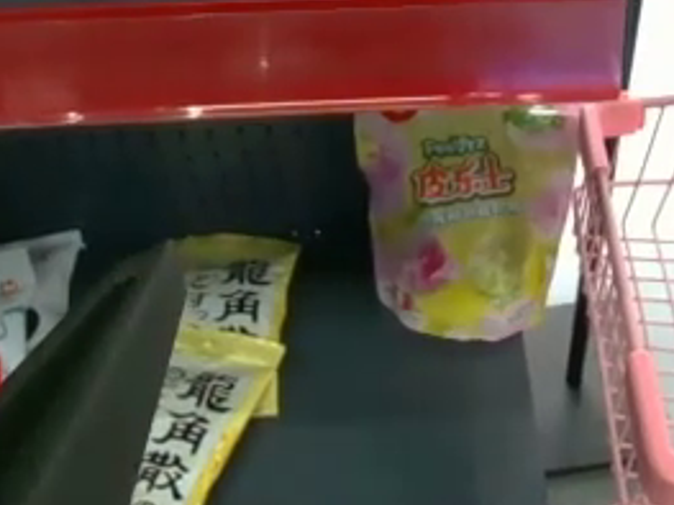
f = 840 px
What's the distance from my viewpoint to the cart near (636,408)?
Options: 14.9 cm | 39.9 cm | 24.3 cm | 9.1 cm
39.9 cm
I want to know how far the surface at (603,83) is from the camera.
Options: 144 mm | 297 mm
297 mm
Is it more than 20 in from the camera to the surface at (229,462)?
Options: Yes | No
Yes
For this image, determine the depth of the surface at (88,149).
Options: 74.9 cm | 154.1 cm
74.9 cm
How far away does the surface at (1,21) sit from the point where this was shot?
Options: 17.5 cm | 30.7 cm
30.7 cm
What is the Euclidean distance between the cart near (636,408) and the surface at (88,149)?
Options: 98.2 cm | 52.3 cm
52.3 cm
